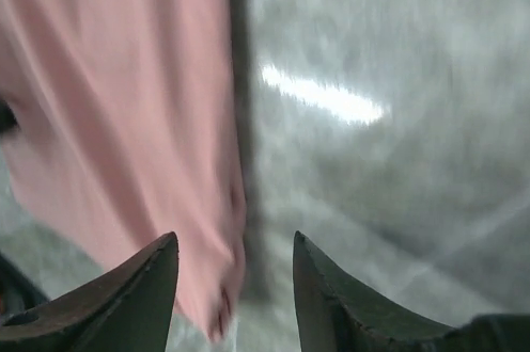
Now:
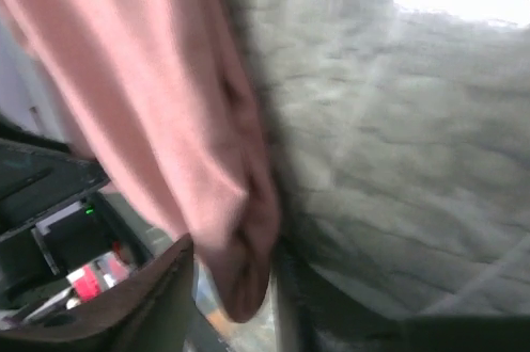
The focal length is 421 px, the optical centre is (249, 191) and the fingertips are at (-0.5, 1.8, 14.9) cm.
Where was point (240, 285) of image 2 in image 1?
[217, 325]
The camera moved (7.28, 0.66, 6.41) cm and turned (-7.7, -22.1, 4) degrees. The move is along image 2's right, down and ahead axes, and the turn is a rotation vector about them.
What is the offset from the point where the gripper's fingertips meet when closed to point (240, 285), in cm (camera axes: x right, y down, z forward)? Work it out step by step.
Same point in image 1: (217, 325)
Lens distortion: small
Corrected for the turn = (217, 325) rotated by (7.7, 22.1, -4) degrees = (390, 265)
Disparity in x = 390 − 240 = 150 px
Pixels from centre = 390 − 249 = 141 px
Depth = (focal length × move right − pixels from centre × move ahead) / disparity = (421 × 7.28 − 141 × 6.41) / 150 = (3064.88 − 903.81) / 150 = 2161.07 / 150 = 14.4 cm
Right of the camera = (x − centre x) × depth / focal length = (240 − 249) × 14.4 / 421 = -0.3 cm
Down from the camera = (y − centre y) × depth / focal length = (285 − 191) × 14.4 / 421 = 3.2 cm
From the fingertips = (right, down, depth) − fingertips = (-0.3, 3.2, 14.4) − (-0.5, 1.8, 14.9) = (0.2, 1.4, -0.5) cm
Between the fingers? yes
